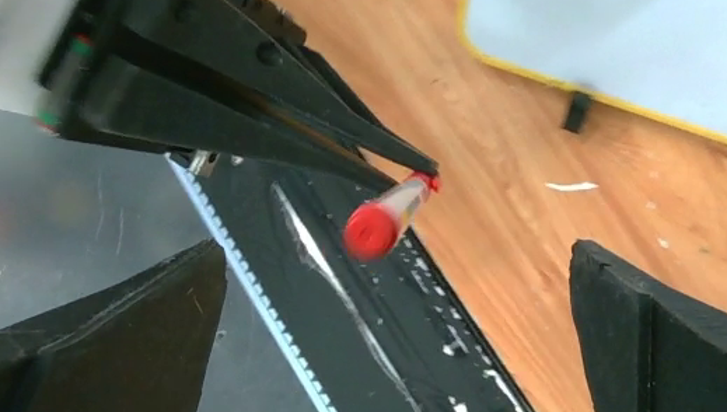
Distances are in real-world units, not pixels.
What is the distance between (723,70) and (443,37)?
0.642 ft

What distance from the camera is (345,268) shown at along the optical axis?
45.9 centimetres

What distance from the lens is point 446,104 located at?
0.440 metres

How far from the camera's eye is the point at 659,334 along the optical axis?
9.1 centimetres

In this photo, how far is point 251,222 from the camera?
0.483 m

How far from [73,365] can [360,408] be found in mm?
383

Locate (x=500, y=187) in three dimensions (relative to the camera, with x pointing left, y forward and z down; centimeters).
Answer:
(-9.9, 42.6, -1.4)

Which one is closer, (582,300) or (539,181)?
(582,300)

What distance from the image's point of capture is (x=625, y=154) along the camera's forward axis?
399mm

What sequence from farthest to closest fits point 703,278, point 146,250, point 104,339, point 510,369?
point 146,250, point 510,369, point 703,278, point 104,339

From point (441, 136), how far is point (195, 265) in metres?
0.328

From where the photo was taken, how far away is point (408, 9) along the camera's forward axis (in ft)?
1.485

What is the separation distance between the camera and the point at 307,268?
0.467m

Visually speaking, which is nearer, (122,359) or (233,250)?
(122,359)

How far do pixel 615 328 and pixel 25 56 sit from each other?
166 mm

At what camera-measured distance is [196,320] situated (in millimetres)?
135

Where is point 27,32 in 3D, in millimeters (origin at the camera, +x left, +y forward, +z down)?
(89, 167, -46)

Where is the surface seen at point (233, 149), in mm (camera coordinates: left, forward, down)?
(44, 210, -20)

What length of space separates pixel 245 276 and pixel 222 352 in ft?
0.203

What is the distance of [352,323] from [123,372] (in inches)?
14.07

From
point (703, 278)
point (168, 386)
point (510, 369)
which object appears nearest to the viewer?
point (168, 386)

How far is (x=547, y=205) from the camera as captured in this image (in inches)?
16.34

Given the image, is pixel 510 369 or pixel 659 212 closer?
pixel 659 212
